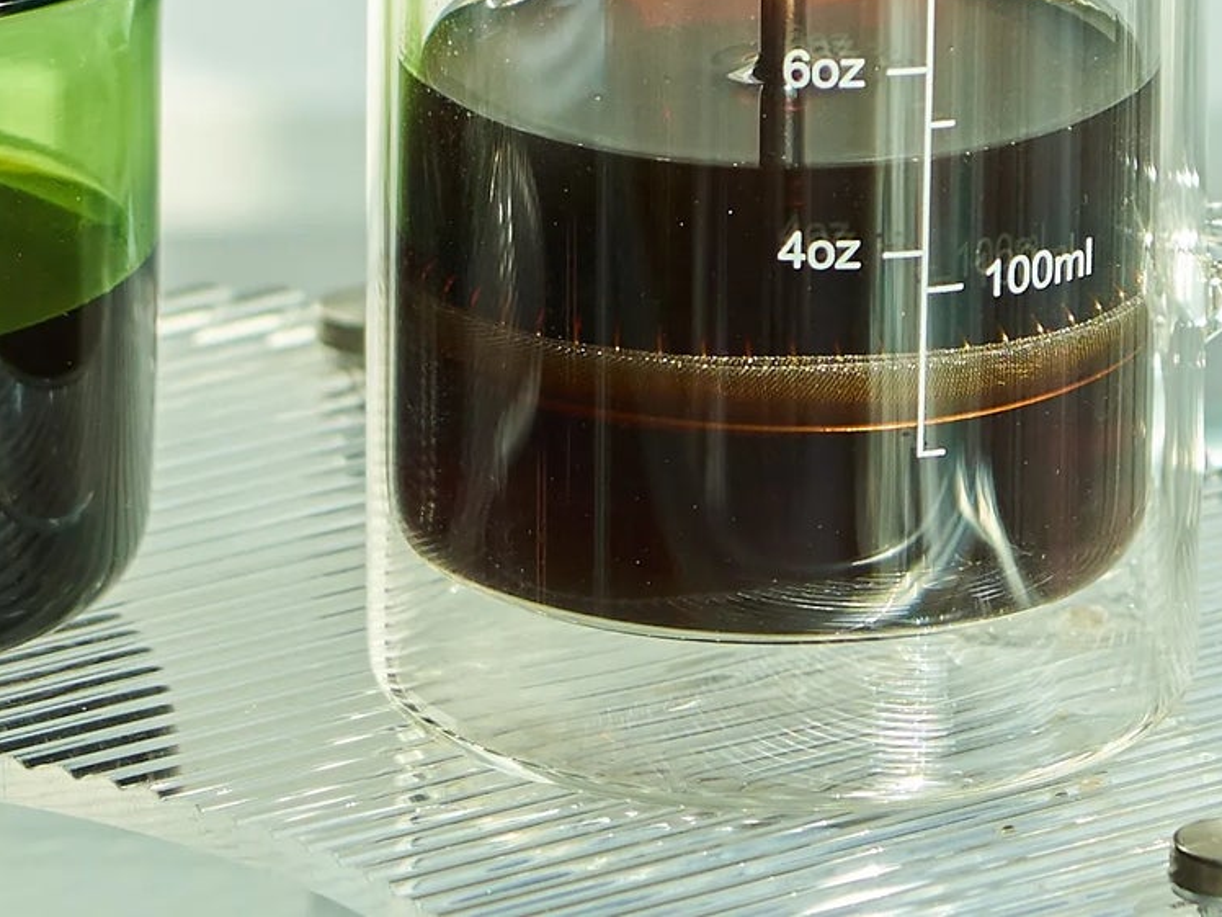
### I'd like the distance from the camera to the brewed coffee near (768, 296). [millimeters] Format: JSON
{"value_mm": 509}

